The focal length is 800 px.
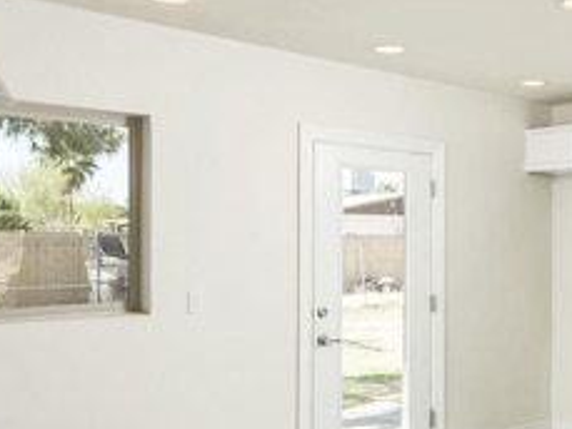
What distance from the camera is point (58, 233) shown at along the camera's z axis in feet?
13.3

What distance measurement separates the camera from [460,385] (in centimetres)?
516

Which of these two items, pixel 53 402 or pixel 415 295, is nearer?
pixel 53 402

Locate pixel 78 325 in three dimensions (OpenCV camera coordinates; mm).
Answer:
(-886, 509, 3912)

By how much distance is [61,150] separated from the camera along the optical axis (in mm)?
4059

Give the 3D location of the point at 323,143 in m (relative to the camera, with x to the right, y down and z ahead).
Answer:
(0.23, -0.40, 4.65)

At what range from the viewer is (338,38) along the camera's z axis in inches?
164

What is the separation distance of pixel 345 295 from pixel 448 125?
134 cm

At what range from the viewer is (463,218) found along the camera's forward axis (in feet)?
17.1

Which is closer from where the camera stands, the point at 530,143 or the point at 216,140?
the point at 216,140

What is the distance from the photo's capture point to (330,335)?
4.65 meters

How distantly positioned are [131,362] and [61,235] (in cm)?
67

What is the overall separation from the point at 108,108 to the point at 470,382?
282cm

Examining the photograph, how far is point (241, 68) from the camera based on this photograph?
173 inches

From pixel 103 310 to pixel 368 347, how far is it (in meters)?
1.54

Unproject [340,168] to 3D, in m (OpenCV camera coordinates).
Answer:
(0.34, -0.26, 4.73)

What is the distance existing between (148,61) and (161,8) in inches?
14.3

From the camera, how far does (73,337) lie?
3891 mm

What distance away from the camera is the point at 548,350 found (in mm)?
5679

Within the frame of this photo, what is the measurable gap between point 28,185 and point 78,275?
458 millimetres
